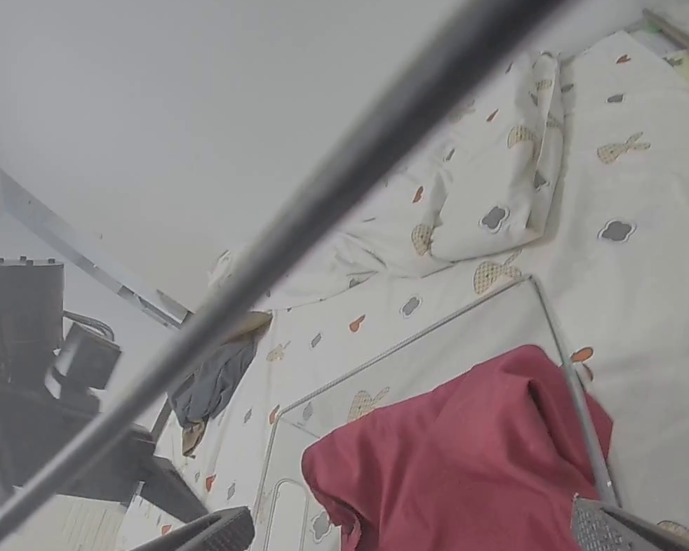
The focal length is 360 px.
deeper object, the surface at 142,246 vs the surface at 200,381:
The surface at 142,246.
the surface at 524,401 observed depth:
159 millimeters.
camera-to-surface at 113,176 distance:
1781 millimeters.
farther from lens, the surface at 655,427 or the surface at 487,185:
The surface at 487,185.
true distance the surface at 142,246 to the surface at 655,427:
2526 millimeters.
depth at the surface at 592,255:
369 millimeters.
